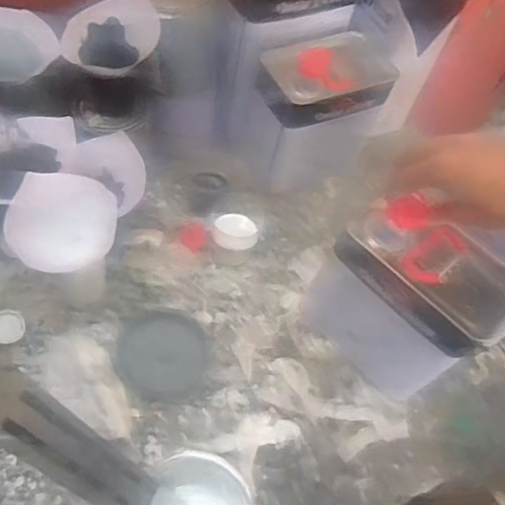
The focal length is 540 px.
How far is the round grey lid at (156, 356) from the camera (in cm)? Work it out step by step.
Endpoints: (114, 358), (210, 358)
Physical size ≈ 11.2 cm
Size in pixels = 210 − 114 = 96 px
Distance = focal length × physical size / size in pixels = 540 × 11.2 / 96 = 63.0 cm
